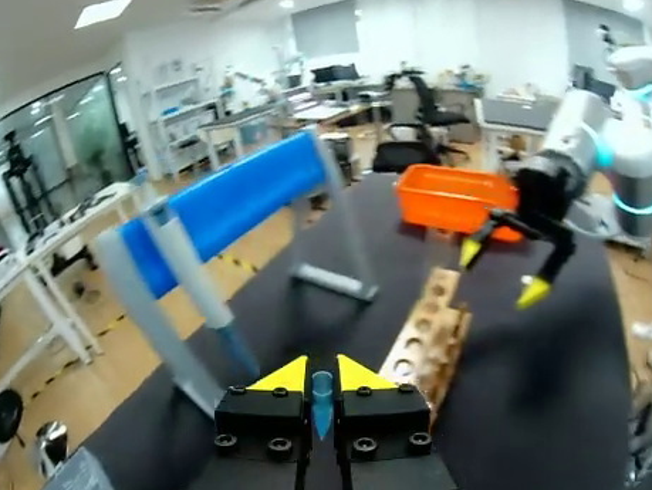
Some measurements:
Operator: What distance separates the pipette @ (195, 281) from the camera, in m?
Robot: ~0.23 m
Operator: What's the depth of the point at (377, 46) in this frame, in m?
Robot: ~4.53 m
Operator: Does the gap between the lens and the point at (415, 60) exceed 1.8 m? (Y/N)
Robot: Y
Operator: I need to know which of the point at (233, 91) and the point at (174, 462) is farther from the camera.
Robot: the point at (233, 91)
Operator: How far is the pipette @ (195, 281) away from the point at (174, 462), in m?
Robot: ~0.26 m
Operator: The point at (374, 90) or the point at (482, 317): which one is farther away from the camera?
Robot: the point at (374, 90)
Operator: Estimate depth: the point at (219, 31). I need it in m.
Robot: ~4.01 m
